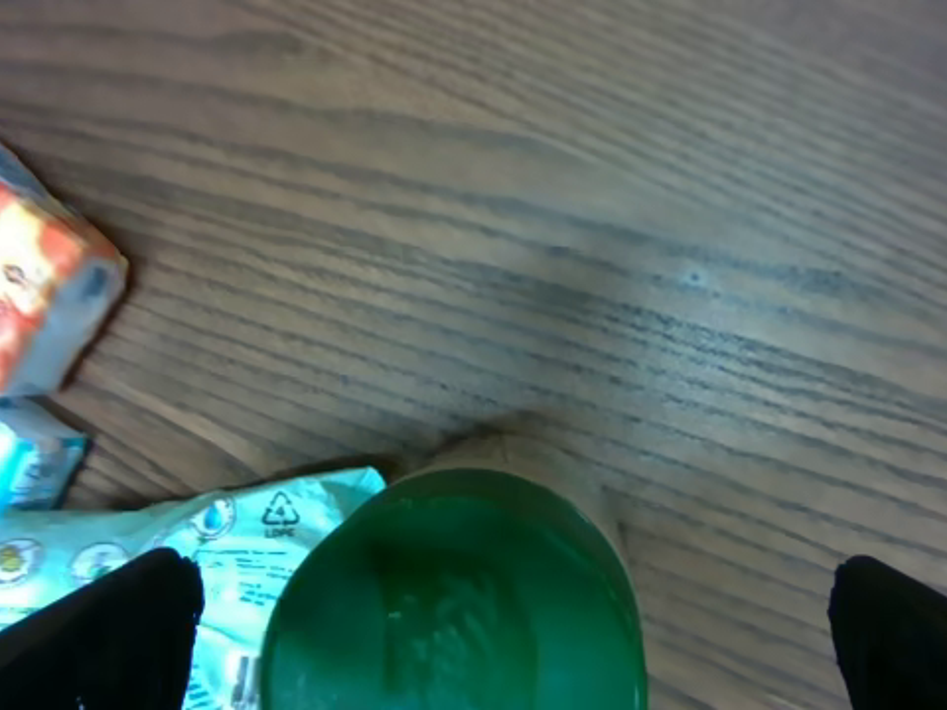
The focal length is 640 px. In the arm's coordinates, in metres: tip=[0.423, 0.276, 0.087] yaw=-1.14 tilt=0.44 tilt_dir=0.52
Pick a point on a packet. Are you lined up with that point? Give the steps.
Packet: at (12, 273)
Where the gripper would land: (528, 568)
Error right in the picture ~ -0.138 m
Error up in the picture ~ 0.056 m
Picture right, in the arm's axes = (cos(yaw), sin(yaw)) = (cos(-1.14), sin(-1.14)) = (0.418, -0.909)
Picture up, in the arm's axes = (-sin(yaw), cos(yaw)) = (0.909, 0.418)
Move = error right * picture right + error up * picture up = -0.138 * (0.418, -0.909) + 0.056 * (0.909, 0.418) = (-0.007, 0.149) m
Target = tip + move = (0.423, 0.276) + (-0.007, 0.149) = (0.416, 0.425) m
Distance to move = sqrt((-0.007)**2 + 0.149**2) = 0.149 m
Lined up (within 0.02 m)? 0.149 >= 0.02, so no
